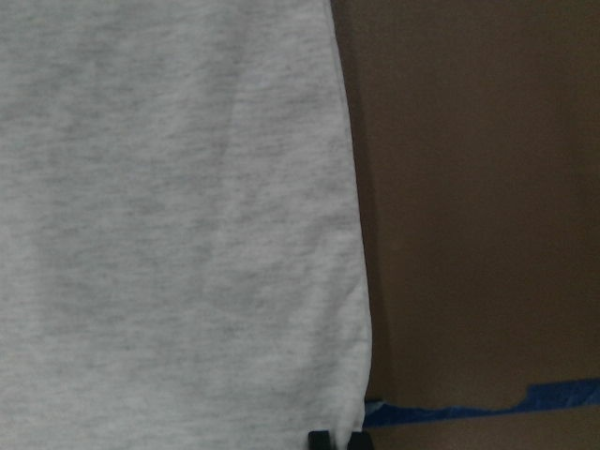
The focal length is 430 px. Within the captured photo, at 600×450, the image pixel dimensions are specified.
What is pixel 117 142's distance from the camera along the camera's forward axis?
0.472ft

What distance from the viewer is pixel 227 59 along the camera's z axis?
141 mm

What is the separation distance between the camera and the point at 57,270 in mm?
147

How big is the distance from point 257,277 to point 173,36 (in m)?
0.084

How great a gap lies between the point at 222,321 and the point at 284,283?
0.025m

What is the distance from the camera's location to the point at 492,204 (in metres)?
0.149

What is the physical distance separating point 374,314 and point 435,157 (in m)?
0.058

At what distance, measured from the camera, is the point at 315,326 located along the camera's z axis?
0.146 m

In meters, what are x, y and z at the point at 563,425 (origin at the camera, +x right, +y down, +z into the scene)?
(0.095, 0.073, 0.155)

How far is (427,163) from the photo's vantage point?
0.484 ft

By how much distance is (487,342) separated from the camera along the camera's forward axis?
15.3 centimetres

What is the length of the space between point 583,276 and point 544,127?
0.177ft

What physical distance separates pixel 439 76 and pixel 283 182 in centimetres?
6.3

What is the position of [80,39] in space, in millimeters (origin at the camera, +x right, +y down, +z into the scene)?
(-71, -59, 139)

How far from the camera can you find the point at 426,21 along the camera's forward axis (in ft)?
0.473

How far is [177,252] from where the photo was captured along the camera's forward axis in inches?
5.79

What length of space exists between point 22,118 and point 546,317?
190 millimetres

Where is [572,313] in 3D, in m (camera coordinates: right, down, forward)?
(0.096, 0.032, 0.152)
